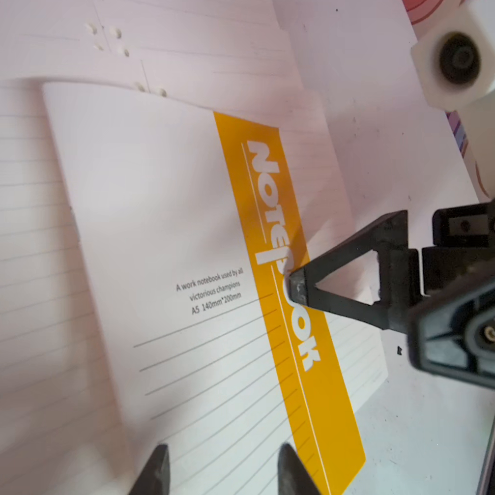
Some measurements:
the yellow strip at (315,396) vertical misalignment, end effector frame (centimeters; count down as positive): 6.2
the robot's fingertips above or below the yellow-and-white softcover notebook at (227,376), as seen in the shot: below
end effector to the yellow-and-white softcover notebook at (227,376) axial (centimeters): 5.9
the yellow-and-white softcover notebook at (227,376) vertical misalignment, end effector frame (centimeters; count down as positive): 2.3
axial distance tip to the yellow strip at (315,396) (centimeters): 8.4
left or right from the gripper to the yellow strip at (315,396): right
